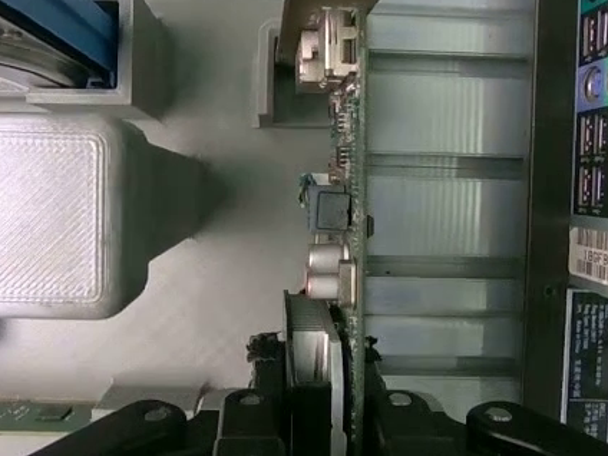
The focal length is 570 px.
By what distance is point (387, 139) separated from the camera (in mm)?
220

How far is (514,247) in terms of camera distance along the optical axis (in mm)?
225

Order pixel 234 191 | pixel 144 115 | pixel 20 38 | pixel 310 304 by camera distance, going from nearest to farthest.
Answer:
pixel 20 38 → pixel 310 304 → pixel 144 115 → pixel 234 191

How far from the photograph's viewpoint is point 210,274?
0.712ft

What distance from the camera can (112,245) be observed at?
3.00 inches

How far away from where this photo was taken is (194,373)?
0.721ft

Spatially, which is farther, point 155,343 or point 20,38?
point 155,343

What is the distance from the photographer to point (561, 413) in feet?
0.710

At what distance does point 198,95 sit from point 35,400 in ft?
0.439

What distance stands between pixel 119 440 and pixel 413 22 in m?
0.183

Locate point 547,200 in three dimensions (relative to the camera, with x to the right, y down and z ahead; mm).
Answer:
(89, -10, 209)

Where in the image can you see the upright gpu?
[347, 171]

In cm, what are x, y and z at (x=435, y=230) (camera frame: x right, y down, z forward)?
(5.1, 0.1, 22.4)

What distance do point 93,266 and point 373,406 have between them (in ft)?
0.214

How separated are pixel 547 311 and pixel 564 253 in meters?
0.023

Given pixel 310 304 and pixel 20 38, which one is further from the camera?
pixel 310 304

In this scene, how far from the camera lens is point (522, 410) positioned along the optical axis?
108 mm

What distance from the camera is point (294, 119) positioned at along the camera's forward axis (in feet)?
0.670
